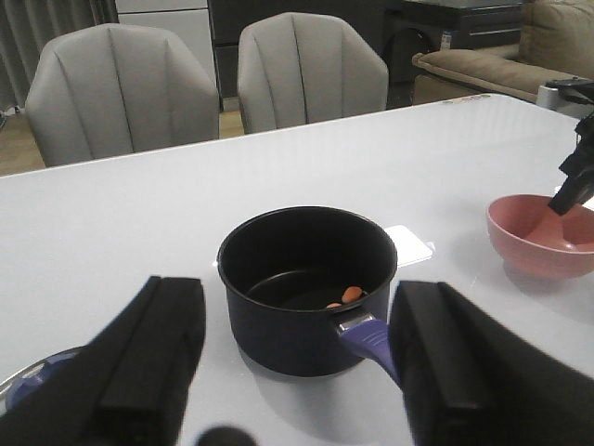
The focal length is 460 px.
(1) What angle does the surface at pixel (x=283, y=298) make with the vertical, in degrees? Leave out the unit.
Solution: 87
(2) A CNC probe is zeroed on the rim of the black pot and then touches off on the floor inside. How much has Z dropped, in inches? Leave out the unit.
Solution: 3
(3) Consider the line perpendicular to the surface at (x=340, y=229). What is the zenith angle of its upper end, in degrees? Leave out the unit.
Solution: 85
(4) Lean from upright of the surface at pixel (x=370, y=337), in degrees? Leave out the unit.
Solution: 62
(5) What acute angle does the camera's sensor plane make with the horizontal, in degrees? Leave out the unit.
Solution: 58
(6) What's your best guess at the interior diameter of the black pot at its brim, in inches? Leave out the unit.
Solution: 6
